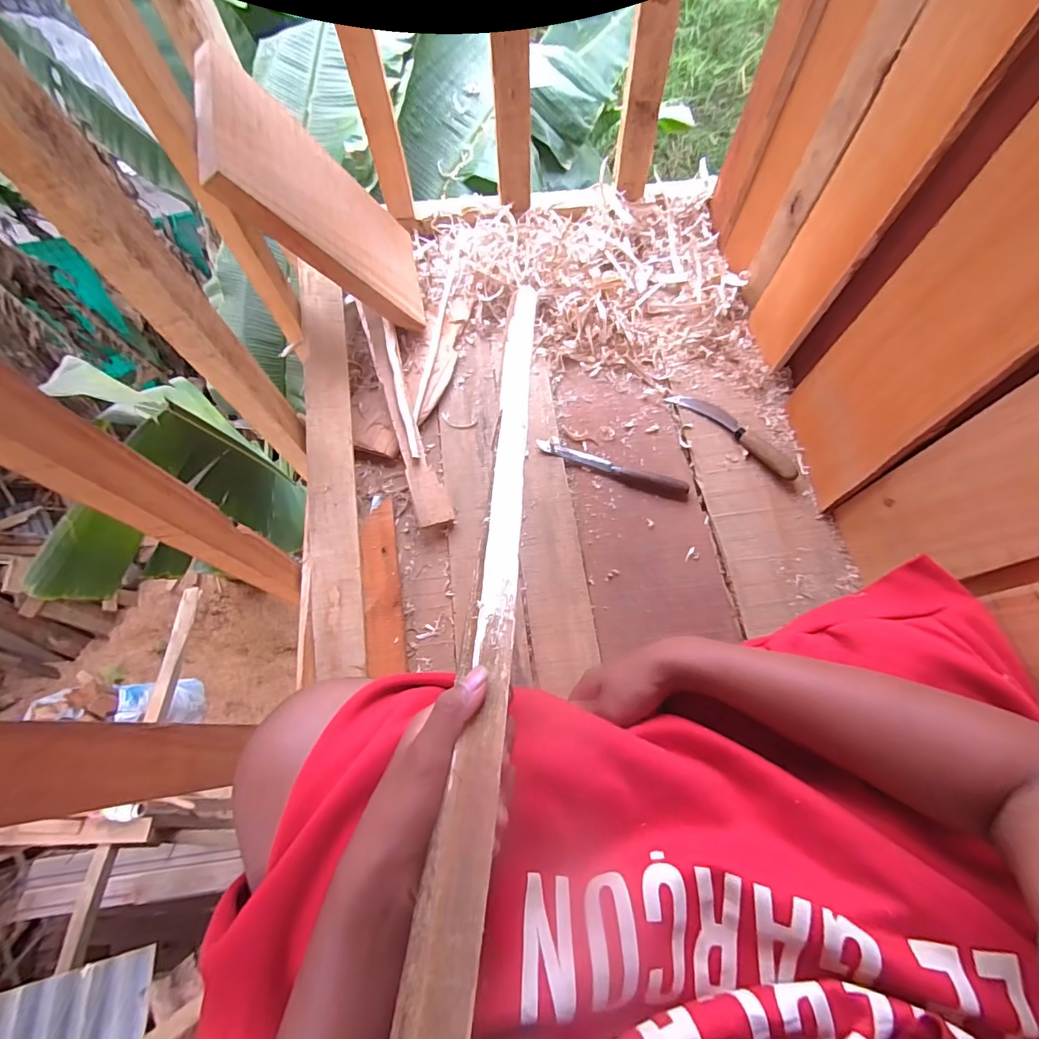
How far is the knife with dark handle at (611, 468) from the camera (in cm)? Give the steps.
Edges: (537, 447), (688, 494)
Physical size parallel to the image plane ≈ 22.7 cm
Size in the image = √((688 − 537)² + (494 − 447)²) = 158 px
Focal length ≈ 480 px
Distance from the camera = focal length × physical size / size in the image = 480 × 22.7 / 158 = 69.0 cm
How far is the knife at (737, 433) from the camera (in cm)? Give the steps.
Edges: (676, 395), (798, 477)
Physical size parallel to the image plane ≈ 21.3 cm
Size in the image = √((798 − 676)² + (477 − 395)²) = 147 px
Distance from the camera = focal length × physical size / size in the image = 480 × 21.3 / 147 = 69.6 cm
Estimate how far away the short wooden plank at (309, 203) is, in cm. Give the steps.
Edges: (194, 99), (425, 317)
Physical size parallel to the image plane ≈ 43.2 cm
Size in the image = √((425 − 194)² + (317 − 99)²) = 318 px
Distance from the camera = focal length × physical size / size in the image = 480 × 43.2 / 318 = 65.2 cm
